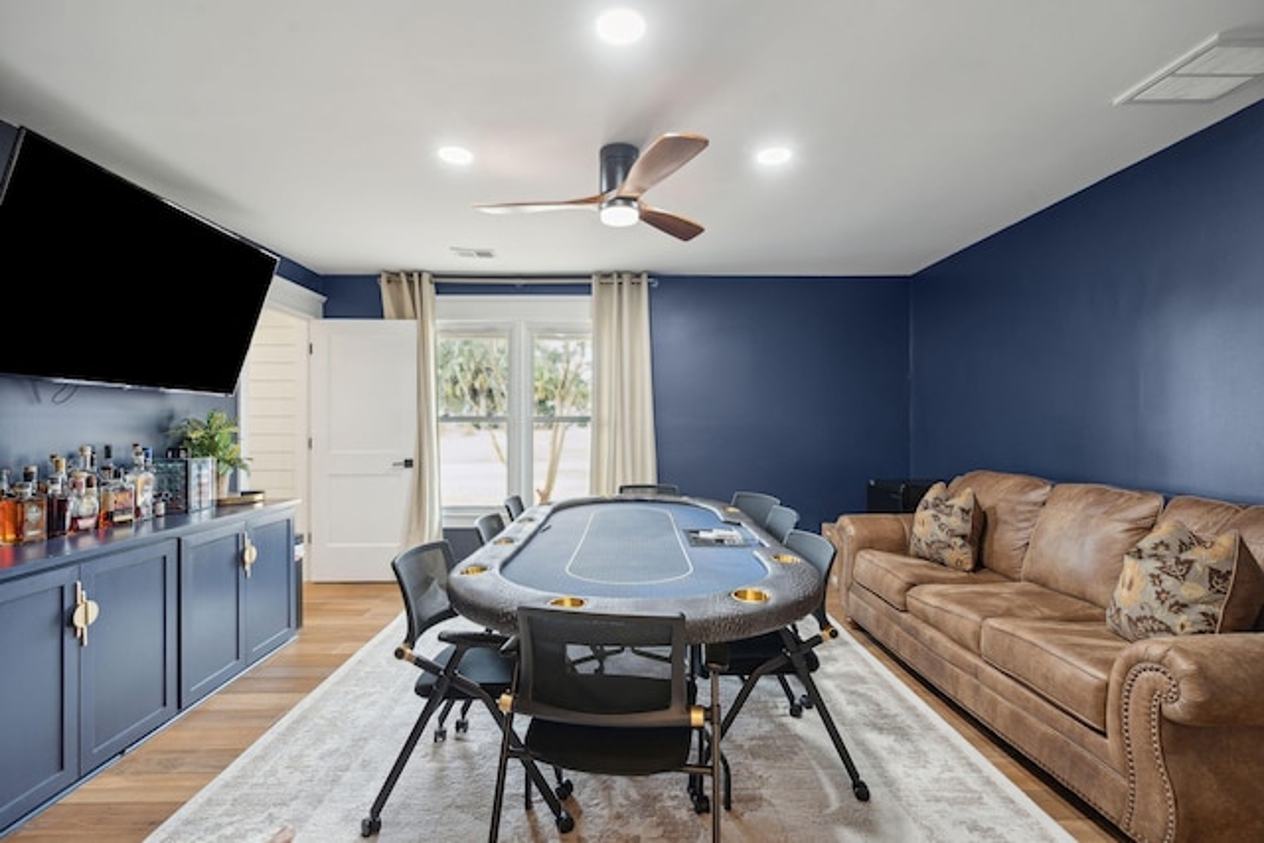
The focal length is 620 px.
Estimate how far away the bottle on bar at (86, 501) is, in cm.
255.3
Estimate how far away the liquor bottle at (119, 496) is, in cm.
277.3
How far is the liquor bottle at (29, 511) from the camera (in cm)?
232.6
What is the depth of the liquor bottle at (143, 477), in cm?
294.3
